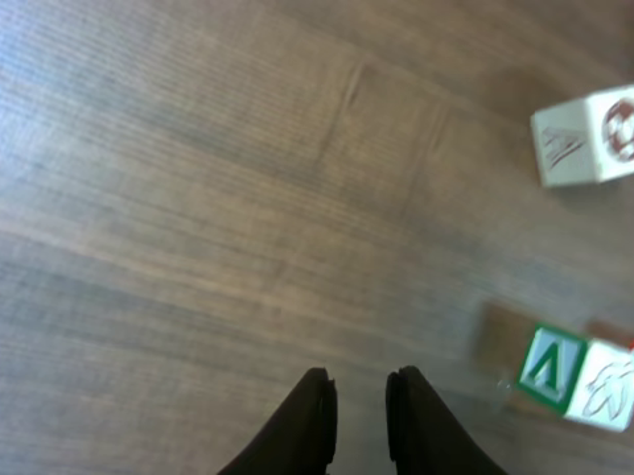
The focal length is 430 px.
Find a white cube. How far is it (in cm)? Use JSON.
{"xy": [605, 397], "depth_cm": 15.6}
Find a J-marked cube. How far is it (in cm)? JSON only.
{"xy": [596, 140], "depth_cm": 14.9}
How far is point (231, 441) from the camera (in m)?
0.145
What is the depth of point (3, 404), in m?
0.124
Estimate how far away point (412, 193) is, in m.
0.161
